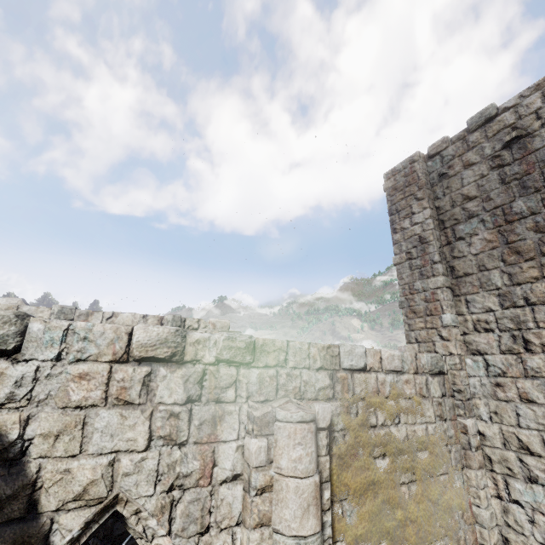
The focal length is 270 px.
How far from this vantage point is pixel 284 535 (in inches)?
130

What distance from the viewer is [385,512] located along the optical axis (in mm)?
4543

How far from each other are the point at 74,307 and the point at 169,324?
2.19m

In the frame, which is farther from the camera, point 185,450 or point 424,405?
point 424,405

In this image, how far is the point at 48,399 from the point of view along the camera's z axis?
2.87 meters

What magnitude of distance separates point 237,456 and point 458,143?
30.2ft

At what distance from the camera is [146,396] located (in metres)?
3.31

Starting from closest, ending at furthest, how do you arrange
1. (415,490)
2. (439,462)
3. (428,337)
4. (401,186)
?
(415,490)
(439,462)
(428,337)
(401,186)

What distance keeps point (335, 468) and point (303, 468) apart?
1146 millimetres

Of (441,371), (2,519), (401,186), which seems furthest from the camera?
(401,186)

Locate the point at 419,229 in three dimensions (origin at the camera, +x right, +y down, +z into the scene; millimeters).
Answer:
(4226, -1237, 7840)

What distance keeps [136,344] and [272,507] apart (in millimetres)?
2693

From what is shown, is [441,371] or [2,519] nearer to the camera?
[2,519]

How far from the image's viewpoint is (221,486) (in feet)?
11.3

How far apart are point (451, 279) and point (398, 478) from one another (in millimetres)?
4850

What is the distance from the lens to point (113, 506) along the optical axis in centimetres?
296

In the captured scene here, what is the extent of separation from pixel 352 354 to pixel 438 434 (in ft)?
9.38

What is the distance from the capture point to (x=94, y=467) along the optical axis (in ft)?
9.55

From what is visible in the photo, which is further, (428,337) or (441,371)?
(428,337)

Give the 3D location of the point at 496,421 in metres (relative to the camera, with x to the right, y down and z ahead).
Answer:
(4.83, 3.22, 5.86)

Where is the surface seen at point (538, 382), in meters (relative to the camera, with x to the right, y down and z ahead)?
(5.26, 2.18, 5.39)

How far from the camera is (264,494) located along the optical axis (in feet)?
11.4

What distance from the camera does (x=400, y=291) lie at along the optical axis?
317 inches
